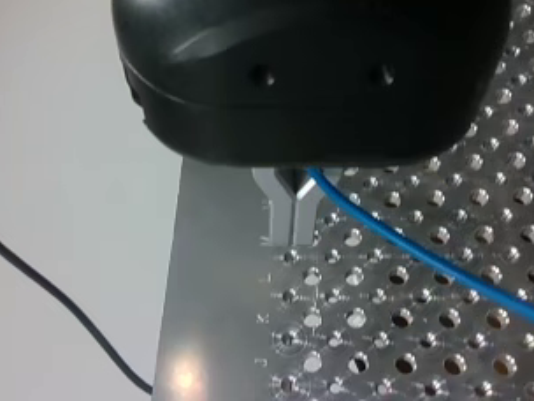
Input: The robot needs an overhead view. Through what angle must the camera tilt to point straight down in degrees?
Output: 28 deg
